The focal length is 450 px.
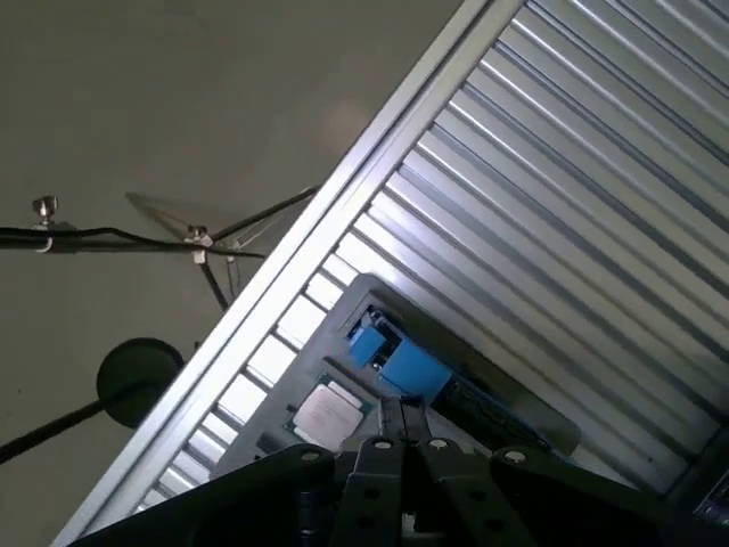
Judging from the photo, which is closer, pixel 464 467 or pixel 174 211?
pixel 464 467

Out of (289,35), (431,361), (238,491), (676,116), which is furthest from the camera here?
(289,35)

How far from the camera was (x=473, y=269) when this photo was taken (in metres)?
0.350

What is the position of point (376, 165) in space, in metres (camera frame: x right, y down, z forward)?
(0.010, -0.089, 0.350)

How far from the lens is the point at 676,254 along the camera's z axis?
1.132 feet

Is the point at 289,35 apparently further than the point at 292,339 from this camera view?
Yes

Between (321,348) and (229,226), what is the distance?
872 millimetres

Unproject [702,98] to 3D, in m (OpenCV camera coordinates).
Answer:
(0.260, -0.139, 0.343)

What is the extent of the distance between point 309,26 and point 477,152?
3.309 feet

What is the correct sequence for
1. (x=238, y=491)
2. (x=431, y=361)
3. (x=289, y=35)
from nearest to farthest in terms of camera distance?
(x=238, y=491) < (x=431, y=361) < (x=289, y=35)

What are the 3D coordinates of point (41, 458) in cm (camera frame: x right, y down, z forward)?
(-88.6, 49.2, 122.6)

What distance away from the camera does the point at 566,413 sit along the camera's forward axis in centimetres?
35.1

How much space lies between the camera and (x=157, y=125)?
116.9cm

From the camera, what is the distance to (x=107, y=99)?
1.168 meters

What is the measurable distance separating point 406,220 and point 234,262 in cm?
86.1

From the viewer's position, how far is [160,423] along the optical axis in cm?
35.6

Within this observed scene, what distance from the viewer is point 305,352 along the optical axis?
34.6 centimetres

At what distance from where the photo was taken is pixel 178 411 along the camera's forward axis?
358 millimetres

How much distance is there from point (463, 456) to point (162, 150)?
4.114ft

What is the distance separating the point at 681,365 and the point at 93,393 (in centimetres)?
133.5

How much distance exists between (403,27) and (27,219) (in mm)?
1107

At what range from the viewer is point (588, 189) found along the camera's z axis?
346 millimetres
